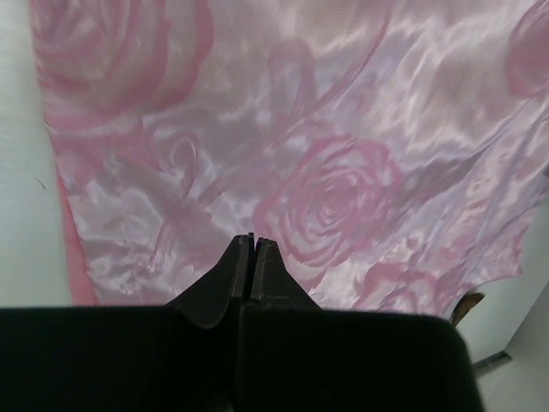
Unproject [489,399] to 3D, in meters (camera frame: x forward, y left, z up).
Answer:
(0.835, -0.501, -0.450)

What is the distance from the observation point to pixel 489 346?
0.683 meters

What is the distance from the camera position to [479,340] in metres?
0.636

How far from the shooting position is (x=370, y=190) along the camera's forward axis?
0.298 m

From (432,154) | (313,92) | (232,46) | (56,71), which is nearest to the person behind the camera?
(56,71)

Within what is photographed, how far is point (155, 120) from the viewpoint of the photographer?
0.192 metres

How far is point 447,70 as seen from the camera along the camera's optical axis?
0.895 ft

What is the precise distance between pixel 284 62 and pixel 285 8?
0.028m

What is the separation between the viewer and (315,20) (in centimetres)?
20.5

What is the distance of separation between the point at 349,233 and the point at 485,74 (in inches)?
6.73

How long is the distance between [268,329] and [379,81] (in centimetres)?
24.1

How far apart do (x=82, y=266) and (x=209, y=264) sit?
82mm

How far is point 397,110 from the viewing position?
0.868 feet

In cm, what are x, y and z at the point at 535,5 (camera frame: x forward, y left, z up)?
(28.9, -20.9, 16.0)

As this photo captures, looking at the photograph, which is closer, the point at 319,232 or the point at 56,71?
the point at 56,71

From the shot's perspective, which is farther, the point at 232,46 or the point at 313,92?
the point at 313,92

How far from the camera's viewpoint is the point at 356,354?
1.25 inches

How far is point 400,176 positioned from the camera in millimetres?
306

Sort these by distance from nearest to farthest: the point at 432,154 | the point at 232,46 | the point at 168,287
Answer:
1. the point at 232,46
2. the point at 168,287
3. the point at 432,154

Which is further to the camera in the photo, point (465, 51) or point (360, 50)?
point (465, 51)

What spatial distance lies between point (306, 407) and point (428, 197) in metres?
0.338

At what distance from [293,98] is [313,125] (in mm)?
25

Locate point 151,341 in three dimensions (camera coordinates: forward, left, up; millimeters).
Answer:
(38, 13, -14)
